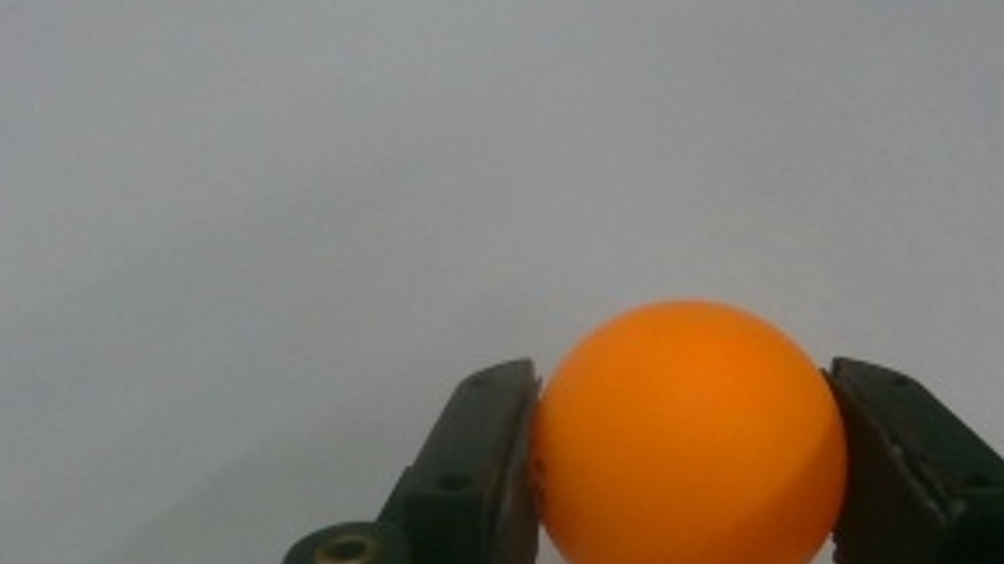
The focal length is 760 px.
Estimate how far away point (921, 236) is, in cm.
22.0
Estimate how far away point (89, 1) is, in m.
0.20
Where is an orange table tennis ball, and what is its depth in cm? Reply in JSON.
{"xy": [687, 436], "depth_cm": 7.1}
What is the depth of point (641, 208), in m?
0.20
